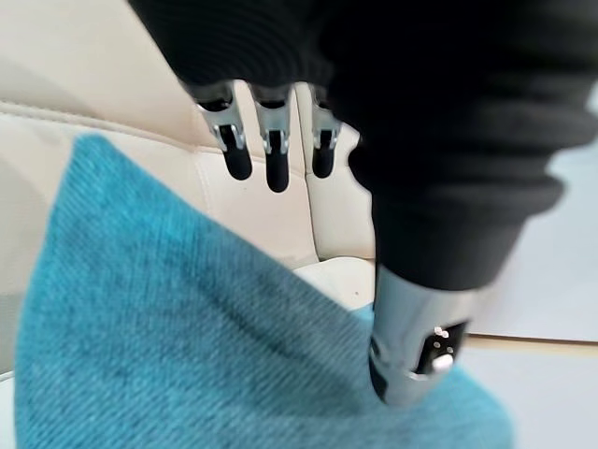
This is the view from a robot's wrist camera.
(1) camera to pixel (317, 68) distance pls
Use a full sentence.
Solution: Pixel (317, 68) sits 6.8 centimeters from the camera.
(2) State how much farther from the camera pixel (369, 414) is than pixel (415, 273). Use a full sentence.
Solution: Relative to the camera, pixel (369, 414) is deeper than pixel (415, 273) by 3.7 centimeters.
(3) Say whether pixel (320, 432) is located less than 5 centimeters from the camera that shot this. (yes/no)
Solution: No.
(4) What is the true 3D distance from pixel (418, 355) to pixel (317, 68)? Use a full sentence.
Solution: Pixel (418, 355) and pixel (317, 68) are 8.5 centimeters apart.
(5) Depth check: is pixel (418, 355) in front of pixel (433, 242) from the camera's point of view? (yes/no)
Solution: No.
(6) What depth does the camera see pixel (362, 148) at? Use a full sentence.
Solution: The estimated depth of pixel (362, 148) from the camera is 6.7 centimeters.
